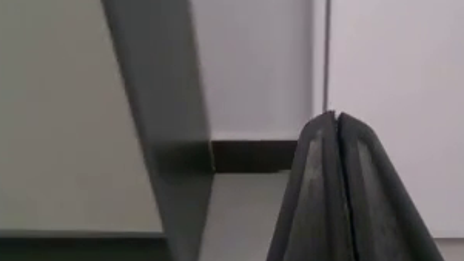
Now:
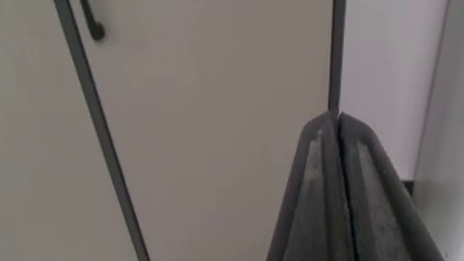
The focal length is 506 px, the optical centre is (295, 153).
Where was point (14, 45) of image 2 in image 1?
out of view
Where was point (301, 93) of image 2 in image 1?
[69, 2]
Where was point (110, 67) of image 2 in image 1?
out of view
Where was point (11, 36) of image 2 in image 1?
out of view
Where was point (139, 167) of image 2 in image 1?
out of view
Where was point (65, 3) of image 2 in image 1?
out of view
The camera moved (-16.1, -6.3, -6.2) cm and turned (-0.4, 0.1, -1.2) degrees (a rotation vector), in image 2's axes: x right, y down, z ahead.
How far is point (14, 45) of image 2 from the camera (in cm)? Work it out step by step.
Same point in image 1: out of view, so can't triangulate
Estimated depth: about 39.1 cm
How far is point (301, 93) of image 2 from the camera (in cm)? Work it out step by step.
Same point in image 1: (69, 2)
Lens distortion: small
Without the rotation = (69, 2) rotated by (0.4, -0.1, 1.2) degrees = (71, -7)
Shift in x = 71 - 301 = -230 px
Pixels from centre = 71 - 295 = -224 px
Depth = (focal length * move right - pixels from centre * move ahead) / shift = (506 * (-16.1) - (-224) * (-6.2)) / (-230) = (-8146.6 - 1388.8) / (-230) = -9535.4 / (-230) = 41.5 cm
